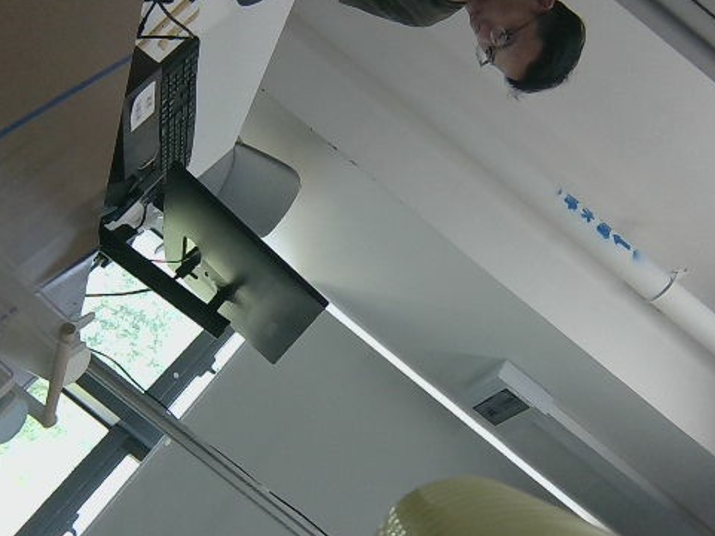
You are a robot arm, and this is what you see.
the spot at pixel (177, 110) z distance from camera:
1.25m
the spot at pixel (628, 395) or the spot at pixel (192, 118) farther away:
the spot at pixel (628, 395)
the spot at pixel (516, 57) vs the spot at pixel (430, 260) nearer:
the spot at pixel (516, 57)
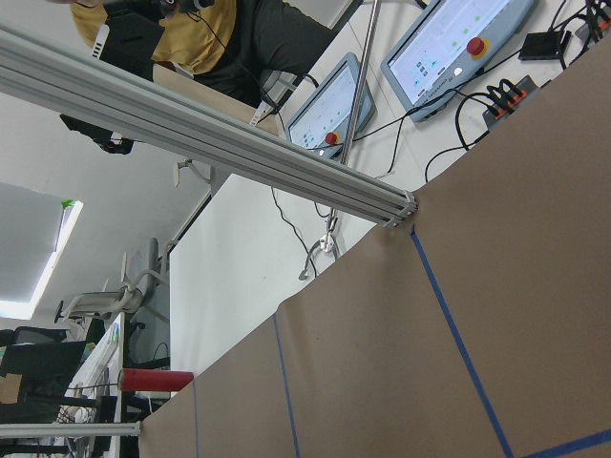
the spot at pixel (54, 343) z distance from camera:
1.95m
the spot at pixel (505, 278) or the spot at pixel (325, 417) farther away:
the spot at pixel (325, 417)
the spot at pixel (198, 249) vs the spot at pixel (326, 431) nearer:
the spot at pixel (326, 431)
